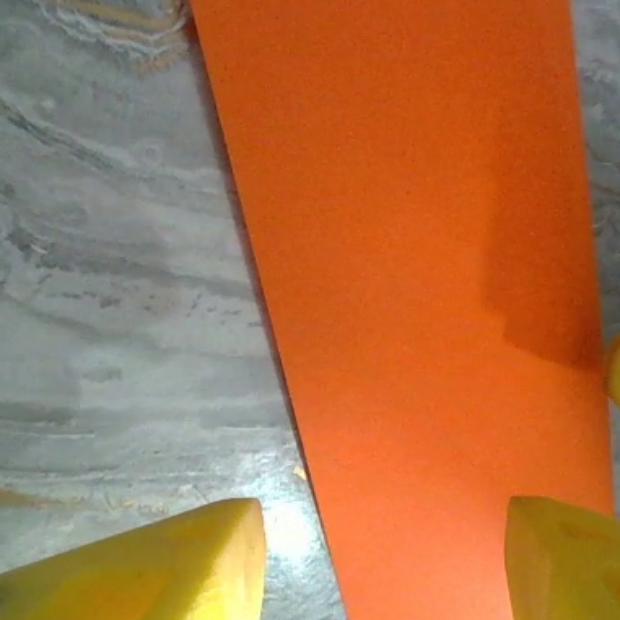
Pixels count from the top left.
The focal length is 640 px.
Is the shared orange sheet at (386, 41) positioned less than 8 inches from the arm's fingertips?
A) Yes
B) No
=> A) Yes
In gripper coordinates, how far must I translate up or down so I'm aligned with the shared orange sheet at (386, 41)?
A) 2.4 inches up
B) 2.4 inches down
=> A) 2.4 inches up
